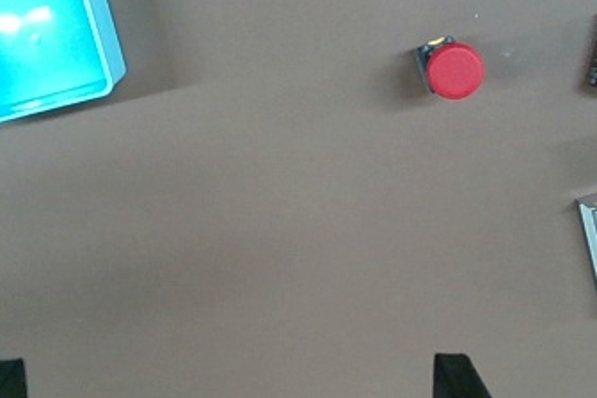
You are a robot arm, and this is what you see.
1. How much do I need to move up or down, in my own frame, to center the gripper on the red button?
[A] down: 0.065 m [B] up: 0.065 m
B
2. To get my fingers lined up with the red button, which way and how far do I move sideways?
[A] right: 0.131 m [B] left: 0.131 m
A
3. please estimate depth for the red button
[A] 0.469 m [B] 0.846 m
A
